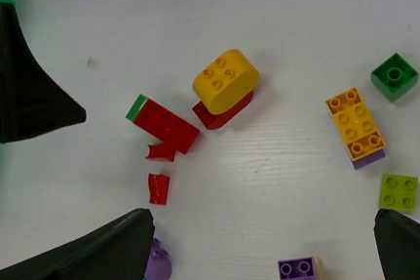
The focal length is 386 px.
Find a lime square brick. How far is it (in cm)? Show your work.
Pixel: (399, 190)
Edge pixels: (379, 190), (417, 195)
Apparent span = √((417 - 379)² + (195 - 190)²) = 38 px
True span ≈ 3.3 cm
Distance from the camera = focal length × true span / apparent span = 386 × 3.3 / 38 = 33.5 cm
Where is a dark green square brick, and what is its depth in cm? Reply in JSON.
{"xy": [395, 77], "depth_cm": 36.7}
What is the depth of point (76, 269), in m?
0.092
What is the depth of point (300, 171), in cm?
38.6
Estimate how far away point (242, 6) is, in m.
0.448
